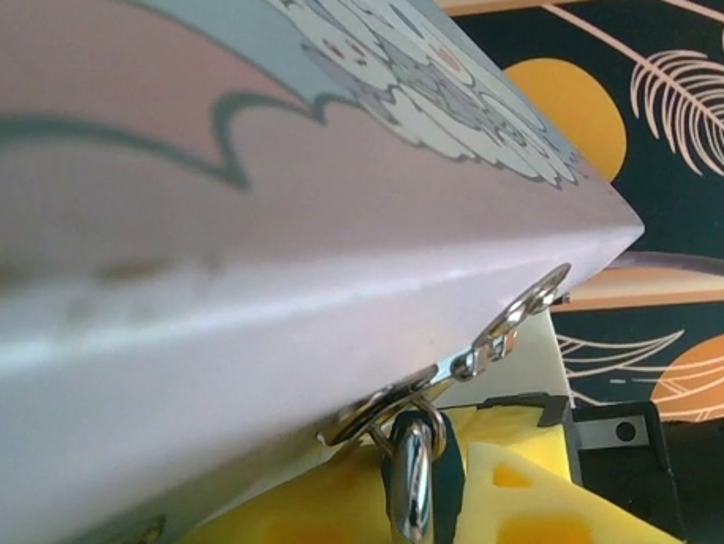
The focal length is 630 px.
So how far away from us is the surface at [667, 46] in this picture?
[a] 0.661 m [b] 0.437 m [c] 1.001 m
a

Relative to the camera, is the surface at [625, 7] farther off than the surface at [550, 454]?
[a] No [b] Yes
b

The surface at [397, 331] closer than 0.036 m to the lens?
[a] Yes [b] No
b

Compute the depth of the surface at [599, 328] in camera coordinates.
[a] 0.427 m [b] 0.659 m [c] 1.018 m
b

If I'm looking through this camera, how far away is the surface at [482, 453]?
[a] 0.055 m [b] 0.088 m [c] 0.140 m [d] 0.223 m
b

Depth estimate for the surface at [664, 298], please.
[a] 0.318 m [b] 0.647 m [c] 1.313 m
b

